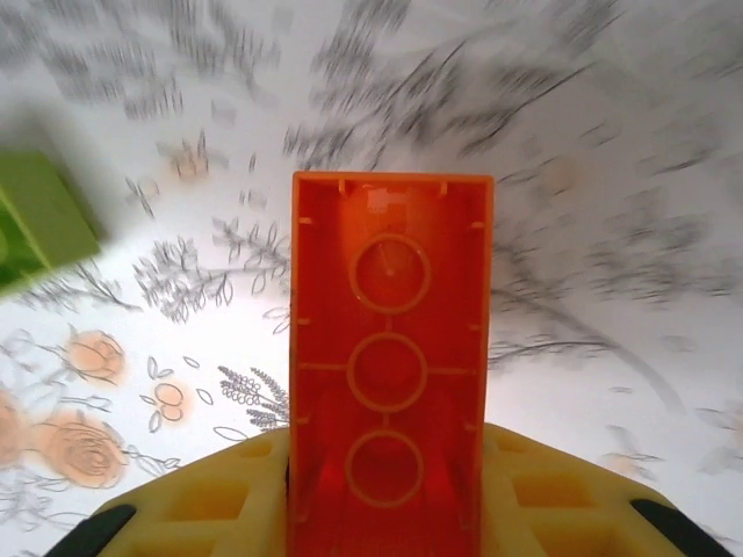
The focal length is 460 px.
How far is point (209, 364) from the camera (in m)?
0.139
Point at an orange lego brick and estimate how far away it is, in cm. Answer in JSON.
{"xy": [390, 248], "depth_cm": 7.4}
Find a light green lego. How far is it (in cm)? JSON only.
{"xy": [48, 234], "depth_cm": 11.0}
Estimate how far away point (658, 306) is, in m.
0.122
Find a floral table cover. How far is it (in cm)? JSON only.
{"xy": [181, 109], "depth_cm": 11.8}
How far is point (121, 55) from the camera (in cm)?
11.5
